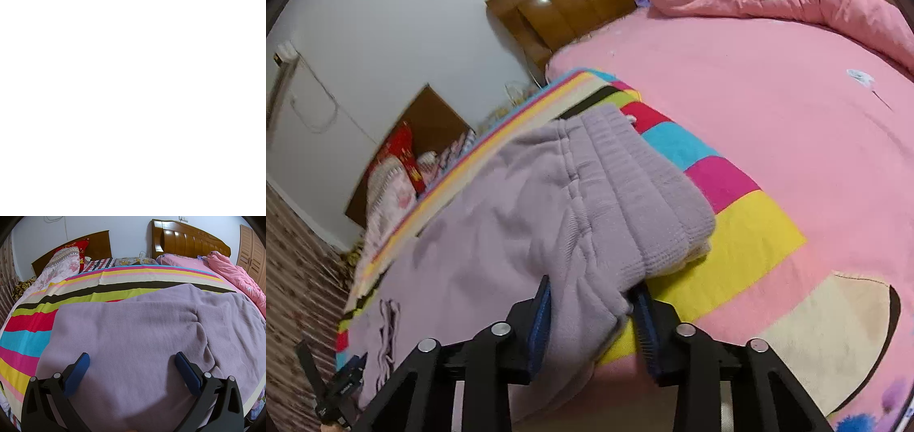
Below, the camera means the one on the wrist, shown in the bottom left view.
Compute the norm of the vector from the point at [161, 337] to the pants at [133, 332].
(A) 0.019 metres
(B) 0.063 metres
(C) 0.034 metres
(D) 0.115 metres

(C) 0.034 metres

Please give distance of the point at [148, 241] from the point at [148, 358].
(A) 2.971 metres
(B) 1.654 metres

(B) 1.654 metres

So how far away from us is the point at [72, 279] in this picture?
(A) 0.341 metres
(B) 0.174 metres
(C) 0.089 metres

(A) 0.341 metres

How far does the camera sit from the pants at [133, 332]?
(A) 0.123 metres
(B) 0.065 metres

(A) 0.123 metres

